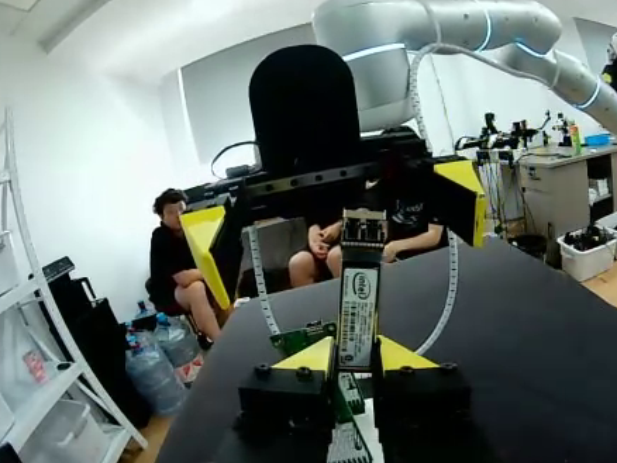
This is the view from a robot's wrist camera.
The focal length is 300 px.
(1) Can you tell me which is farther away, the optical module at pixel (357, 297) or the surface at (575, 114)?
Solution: surface at (575, 114)
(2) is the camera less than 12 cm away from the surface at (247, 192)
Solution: No
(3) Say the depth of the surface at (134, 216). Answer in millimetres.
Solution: 2300
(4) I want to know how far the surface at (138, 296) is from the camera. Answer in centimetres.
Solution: 211
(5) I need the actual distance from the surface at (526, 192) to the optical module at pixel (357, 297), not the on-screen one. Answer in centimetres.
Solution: 217
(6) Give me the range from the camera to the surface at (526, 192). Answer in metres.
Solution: 1.65
